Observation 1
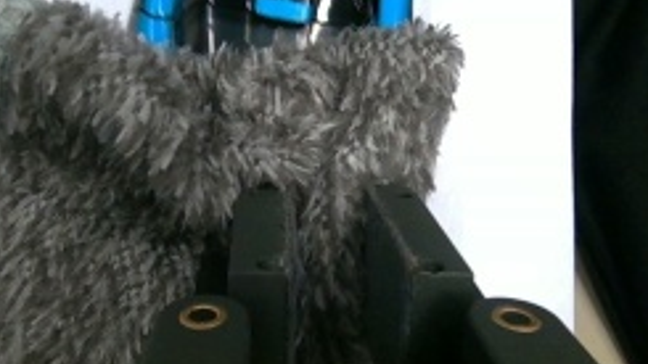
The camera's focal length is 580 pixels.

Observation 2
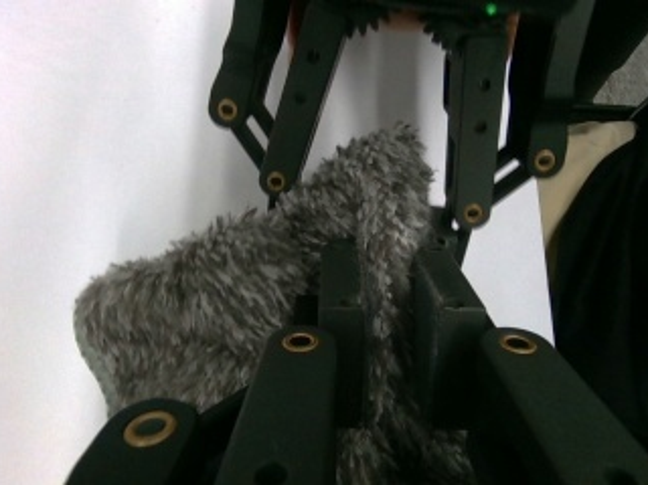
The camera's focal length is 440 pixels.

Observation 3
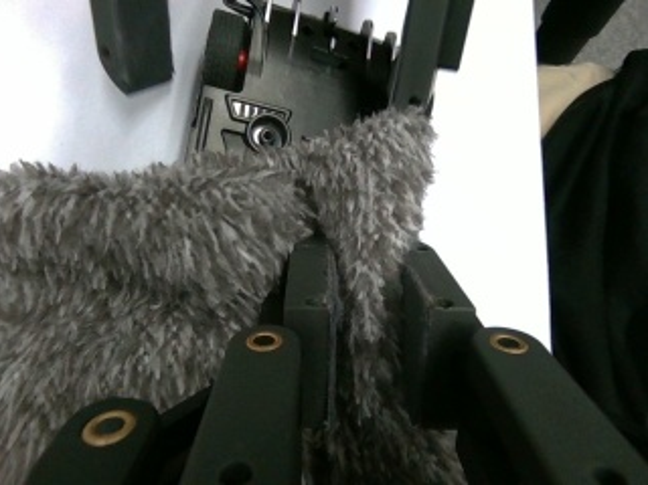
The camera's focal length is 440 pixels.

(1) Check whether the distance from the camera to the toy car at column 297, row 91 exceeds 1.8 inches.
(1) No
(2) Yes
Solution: 2
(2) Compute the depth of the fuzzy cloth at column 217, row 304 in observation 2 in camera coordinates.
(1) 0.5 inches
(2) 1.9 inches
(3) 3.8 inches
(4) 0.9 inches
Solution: 3
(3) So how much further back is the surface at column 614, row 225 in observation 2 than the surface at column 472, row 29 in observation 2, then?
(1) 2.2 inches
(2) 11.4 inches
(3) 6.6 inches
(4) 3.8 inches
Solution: 3
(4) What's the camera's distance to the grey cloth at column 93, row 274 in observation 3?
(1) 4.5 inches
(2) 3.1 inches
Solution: 2
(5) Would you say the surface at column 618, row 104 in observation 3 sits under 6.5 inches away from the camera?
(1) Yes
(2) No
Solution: 2
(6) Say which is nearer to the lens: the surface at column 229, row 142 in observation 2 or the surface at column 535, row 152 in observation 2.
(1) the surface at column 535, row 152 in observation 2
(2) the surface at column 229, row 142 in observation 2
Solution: 1
